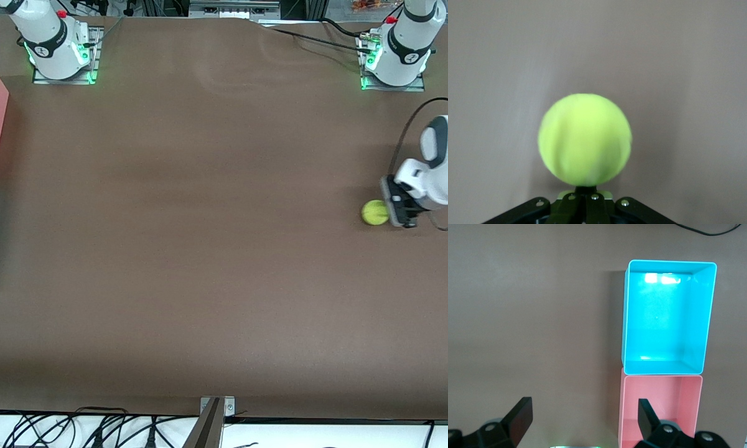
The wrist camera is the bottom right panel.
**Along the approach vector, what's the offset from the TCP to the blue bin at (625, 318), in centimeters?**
38.8 cm

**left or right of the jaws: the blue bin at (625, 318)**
right

